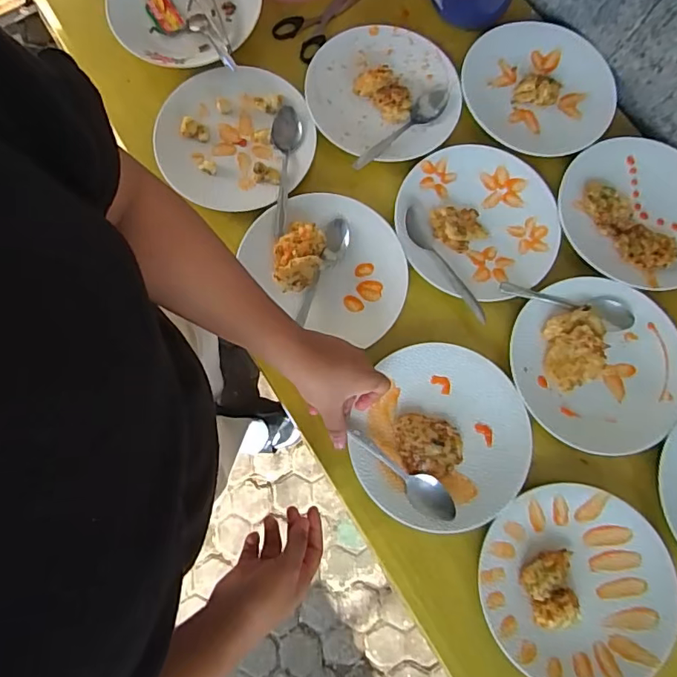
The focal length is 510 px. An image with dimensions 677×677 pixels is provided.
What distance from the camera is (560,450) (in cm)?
63.2

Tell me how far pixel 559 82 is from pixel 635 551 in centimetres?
59.3

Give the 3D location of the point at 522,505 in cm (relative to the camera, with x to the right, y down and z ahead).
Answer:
(20.4, 18.6, 60.1)

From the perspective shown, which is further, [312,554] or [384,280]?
[384,280]

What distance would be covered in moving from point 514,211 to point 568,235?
73 millimetres

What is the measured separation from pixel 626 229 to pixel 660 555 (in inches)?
15.11

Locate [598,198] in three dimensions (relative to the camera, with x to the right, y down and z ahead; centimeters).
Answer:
(33.3, -18.2, 67.4)

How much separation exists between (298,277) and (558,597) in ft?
1.47

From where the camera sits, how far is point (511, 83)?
2.325 ft

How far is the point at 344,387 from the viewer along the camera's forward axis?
1.691ft

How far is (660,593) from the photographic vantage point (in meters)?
0.59

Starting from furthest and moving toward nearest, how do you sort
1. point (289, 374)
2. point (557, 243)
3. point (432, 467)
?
point (557, 243) > point (432, 467) > point (289, 374)

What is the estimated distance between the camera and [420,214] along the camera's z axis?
2.072 feet

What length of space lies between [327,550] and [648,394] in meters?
0.97

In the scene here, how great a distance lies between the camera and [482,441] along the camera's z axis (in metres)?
0.62

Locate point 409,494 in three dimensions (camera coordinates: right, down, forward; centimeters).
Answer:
(7.7, 17.2, 58.6)

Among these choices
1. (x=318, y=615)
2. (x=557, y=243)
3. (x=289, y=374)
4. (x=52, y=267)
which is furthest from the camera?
(x=318, y=615)

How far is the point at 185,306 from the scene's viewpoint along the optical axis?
1.444 ft

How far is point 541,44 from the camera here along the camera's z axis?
0.71 m

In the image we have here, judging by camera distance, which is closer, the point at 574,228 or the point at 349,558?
the point at 574,228

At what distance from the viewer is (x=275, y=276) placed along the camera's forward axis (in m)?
0.60

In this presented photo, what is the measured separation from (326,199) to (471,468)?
362 mm

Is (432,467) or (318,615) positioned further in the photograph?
(318,615)
